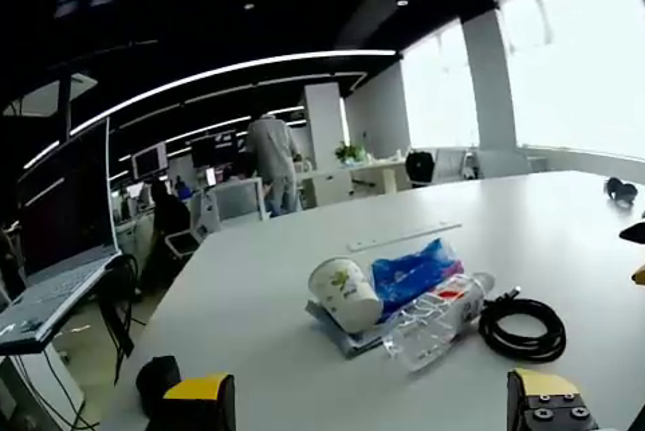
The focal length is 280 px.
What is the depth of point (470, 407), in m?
0.21
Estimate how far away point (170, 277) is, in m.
2.35
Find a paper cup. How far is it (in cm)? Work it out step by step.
Position in the image: (339, 285)
Opposite edges: (322, 264), (372, 325)
Size in the image = sqrt((372 - 322)**2 + (325 - 264)**2) = 79 px
Real size ~ 9.8 cm
Depth = focal length * real size / size in the image = 280 * 9.8 / 79 = 34.7 cm
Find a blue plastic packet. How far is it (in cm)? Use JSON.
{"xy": [402, 278], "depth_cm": 39.9}
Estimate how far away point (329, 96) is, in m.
5.25
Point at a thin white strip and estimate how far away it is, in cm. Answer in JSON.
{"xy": [337, 53], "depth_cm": 348.2}
